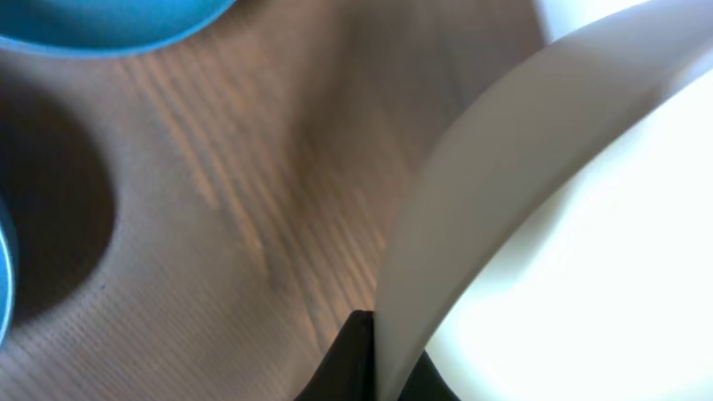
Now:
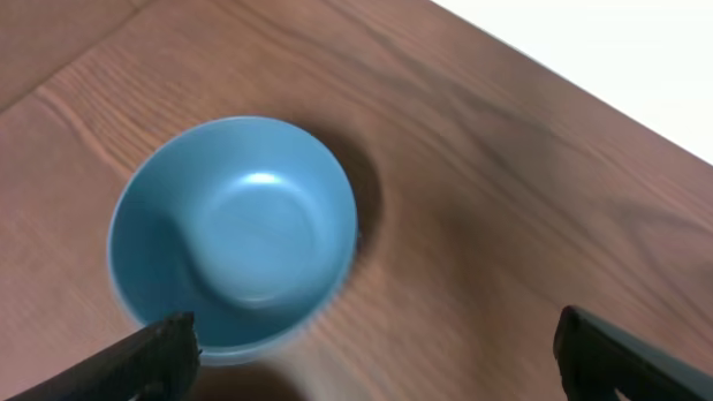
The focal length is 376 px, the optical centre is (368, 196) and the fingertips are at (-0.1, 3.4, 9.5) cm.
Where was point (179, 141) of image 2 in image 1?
out of view
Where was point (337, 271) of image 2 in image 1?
[204, 15]
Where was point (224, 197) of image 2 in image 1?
out of view
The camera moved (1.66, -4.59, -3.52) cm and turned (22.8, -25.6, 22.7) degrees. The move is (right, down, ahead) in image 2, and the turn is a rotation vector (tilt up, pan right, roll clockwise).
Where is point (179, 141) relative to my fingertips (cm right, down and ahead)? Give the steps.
Match in image 1: out of view, so can't triangulate
Estimated depth ~ 27.6 cm
Right of the camera ~ -14.1 cm
Down from the camera ~ -4.1 cm
Offset = (right, down, depth) - fingertips = (-14.1, -4.1, 27.6) - (-0.1, 3.4, 9.5) = (-14.0, -7.5, 18.1) cm
If I closed now, would that point be between the fingertips? no
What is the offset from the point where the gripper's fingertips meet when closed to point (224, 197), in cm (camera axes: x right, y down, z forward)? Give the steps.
Match in image 1: out of view, so can't triangulate
Estimated depth ~ 31.9 cm
Right of the camera ~ -12.4 cm
Down from the camera ~ 0.1 cm
Offset = (right, down, depth) - fingertips = (-12.4, 0.1, 31.9) - (-0.1, 3.4, 9.5) = (-12.3, -3.3, 22.4) cm
If I closed now, would that point be between the fingertips? no
